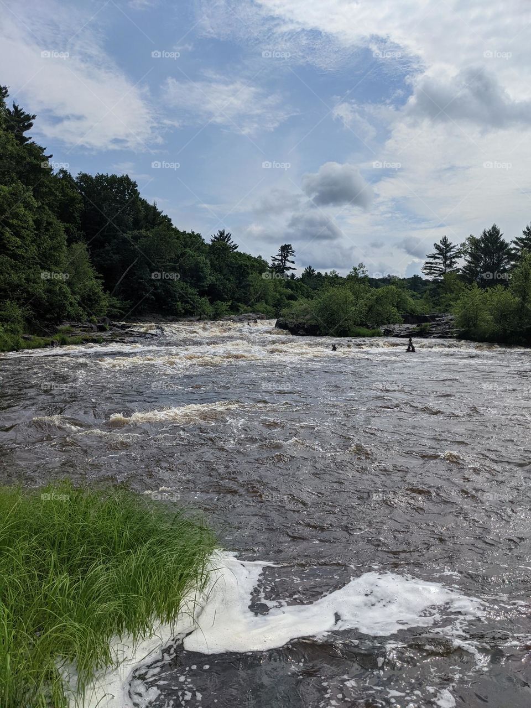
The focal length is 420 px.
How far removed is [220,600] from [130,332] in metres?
29.9

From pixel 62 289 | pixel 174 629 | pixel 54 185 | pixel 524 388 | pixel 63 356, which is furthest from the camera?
pixel 54 185

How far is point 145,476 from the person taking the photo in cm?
636

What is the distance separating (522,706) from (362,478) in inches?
148

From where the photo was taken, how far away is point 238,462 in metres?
7.01

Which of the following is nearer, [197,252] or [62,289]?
[62,289]

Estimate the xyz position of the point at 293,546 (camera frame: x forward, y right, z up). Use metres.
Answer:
(4.54, 0.31, -2.07)

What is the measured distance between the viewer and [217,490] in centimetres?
594

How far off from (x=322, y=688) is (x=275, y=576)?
135cm

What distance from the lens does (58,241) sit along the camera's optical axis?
30.6 metres

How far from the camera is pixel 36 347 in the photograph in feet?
76.3

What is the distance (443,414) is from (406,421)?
47.9 inches

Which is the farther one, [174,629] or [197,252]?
[197,252]

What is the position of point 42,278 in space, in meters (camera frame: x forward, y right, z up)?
(27.08, -14.28, 4.83)

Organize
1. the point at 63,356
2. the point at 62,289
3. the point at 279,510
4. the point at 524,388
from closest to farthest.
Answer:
the point at 279,510 → the point at 524,388 → the point at 63,356 → the point at 62,289

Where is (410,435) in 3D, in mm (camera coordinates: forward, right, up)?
(8266, 2835, -1593)

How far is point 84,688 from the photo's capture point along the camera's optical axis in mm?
2424

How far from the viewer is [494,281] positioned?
6731cm

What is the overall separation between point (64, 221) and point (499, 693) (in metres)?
57.6

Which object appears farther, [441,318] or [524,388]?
[441,318]

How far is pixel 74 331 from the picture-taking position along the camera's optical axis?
28344 millimetres

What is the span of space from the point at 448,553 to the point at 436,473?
2195mm

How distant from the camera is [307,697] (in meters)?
2.64
